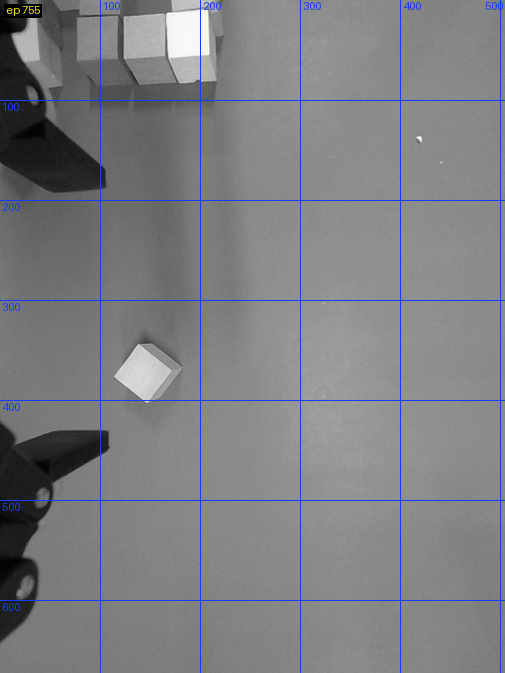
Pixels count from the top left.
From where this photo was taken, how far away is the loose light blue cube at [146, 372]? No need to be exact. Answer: 56 centimetres
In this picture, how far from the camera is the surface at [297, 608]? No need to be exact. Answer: 60 centimetres
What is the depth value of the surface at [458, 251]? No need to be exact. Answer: 58 centimetres
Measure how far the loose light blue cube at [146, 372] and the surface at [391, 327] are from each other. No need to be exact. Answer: 35 centimetres
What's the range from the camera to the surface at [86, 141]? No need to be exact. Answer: 63 centimetres
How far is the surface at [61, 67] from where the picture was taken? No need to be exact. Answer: 63 centimetres
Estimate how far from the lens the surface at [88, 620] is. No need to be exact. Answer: 63 centimetres
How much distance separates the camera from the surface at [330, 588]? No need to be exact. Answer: 60 centimetres
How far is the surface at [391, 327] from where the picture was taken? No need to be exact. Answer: 59 centimetres
